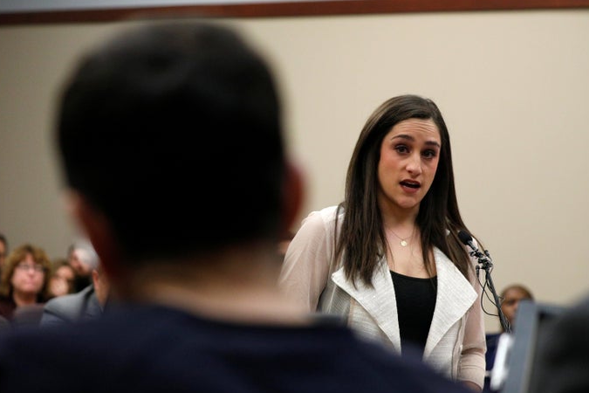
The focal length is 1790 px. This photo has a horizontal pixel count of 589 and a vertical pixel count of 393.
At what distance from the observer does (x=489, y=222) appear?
11699 mm

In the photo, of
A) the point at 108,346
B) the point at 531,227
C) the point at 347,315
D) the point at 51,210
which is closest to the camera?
the point at 108,346

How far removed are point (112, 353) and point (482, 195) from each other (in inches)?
414

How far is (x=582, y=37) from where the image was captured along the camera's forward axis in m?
11.5

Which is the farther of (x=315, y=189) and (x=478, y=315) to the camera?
(x=315, y=189)

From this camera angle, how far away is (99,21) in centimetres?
1376

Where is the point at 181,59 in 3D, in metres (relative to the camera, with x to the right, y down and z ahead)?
(-0.09, -0.11, 1.43)

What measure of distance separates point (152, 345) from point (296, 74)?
37.9ft

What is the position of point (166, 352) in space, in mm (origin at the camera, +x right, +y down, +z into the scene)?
(-94, 114, 1302)

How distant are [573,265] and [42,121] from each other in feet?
16.9

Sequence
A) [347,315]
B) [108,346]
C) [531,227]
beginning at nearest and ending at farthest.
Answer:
[108,346], [347,315], [531,227]

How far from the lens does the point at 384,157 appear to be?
5.21 metres

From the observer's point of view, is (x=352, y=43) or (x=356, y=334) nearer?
(x=356, y=334)

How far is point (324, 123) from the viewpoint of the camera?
1258cm

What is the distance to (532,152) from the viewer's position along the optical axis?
11564 mm

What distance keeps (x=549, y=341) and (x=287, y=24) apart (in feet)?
37.5

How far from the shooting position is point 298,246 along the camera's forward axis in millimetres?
4879

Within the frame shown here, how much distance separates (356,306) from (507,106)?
7035 mm

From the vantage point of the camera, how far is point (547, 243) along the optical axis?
1148 cm

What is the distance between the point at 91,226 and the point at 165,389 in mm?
268

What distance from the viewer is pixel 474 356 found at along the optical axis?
17.0ft

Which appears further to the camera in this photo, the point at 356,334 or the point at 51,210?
the point at 51,210

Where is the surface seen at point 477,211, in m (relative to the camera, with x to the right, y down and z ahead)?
(1.21, 0.10, 11.74)
